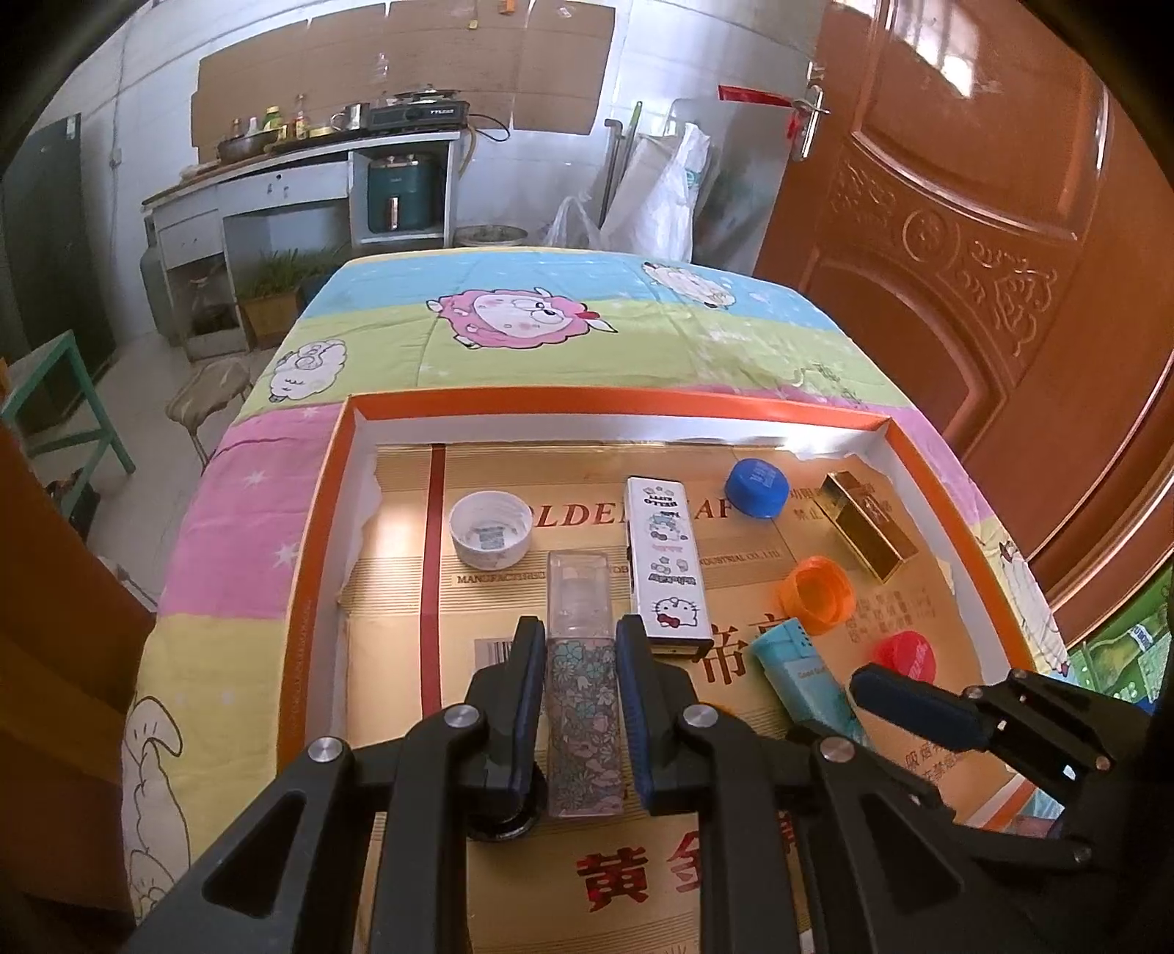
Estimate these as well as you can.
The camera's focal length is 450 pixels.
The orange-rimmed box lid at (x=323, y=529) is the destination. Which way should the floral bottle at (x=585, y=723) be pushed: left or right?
left
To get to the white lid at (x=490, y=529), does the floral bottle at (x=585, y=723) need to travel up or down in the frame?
up
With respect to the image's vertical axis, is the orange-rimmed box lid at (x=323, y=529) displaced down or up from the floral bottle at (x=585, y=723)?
up
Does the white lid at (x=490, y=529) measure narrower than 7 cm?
yes
